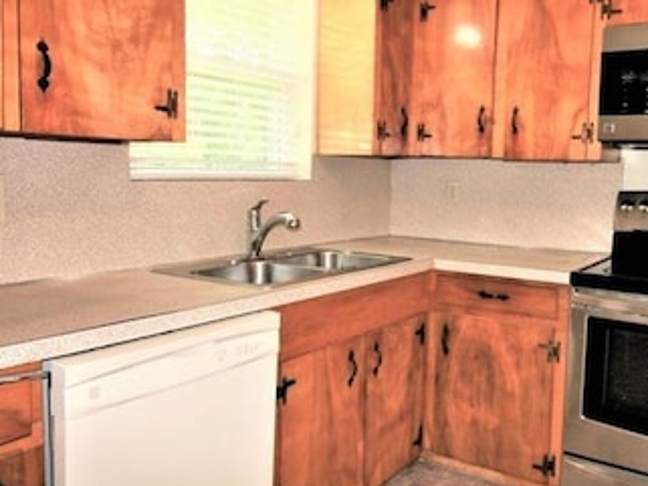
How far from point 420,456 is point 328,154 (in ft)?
4.75

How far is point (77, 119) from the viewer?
182cm

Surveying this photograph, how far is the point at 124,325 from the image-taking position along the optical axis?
62.1 inches

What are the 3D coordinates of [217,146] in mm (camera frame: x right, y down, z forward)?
(-414, -388, 2673)

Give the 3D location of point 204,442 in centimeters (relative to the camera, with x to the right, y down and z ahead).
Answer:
(-30, 52, 172)

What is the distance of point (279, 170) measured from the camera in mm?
2952

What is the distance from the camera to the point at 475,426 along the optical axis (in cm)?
264

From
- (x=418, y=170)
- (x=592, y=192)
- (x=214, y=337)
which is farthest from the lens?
(x=418, y=170)

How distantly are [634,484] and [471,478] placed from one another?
2.38 feet

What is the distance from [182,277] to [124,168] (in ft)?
1.42

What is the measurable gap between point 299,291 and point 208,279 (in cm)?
32

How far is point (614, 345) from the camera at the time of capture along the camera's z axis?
2.20 meters

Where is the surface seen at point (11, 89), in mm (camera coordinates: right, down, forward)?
(-735, -367, 1672)

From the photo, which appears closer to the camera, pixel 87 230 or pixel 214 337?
pixel 214 337

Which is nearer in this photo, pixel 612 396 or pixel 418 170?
pixel 612 396

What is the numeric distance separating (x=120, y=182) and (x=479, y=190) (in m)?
1.73

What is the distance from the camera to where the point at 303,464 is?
2.15 meters

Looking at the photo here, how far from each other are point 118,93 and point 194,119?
2.21ft

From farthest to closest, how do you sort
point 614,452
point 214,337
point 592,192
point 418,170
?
point 418,170, point 592,192, point 614,452, point 214,337

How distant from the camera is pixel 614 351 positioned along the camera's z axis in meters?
2.21

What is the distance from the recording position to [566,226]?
2916 millimetres

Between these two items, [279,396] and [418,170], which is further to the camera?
[418,170]

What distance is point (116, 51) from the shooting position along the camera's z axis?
189 cm
